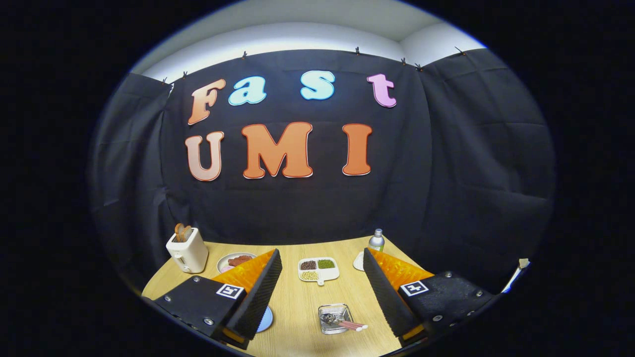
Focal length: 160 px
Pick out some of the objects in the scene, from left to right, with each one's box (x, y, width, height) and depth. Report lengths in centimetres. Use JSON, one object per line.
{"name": "orange letter", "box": [185, 131, 39, 50], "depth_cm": 69.9}
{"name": "orange letter", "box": [188, 79, 38, 46], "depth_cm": 64.2}
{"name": "blue letter", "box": [229, 76, 37, 30], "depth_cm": 67.9}
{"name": "orange letter", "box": [242, 122, 71, 57], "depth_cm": 76.5}
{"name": "white divided plate", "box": [298, 257, 42, 29], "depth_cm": 51.3}
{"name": "blue letter", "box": [300, 70, 35, 30], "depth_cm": 71.3}
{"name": "orange letter", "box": [342, 124, 30, 52], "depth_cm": 82.3}
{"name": "pink letter", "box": [367, 73, 29, 35], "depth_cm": 74.0}
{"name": "plastic bottle", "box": [368, 229, 17, 22], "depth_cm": 51.0}

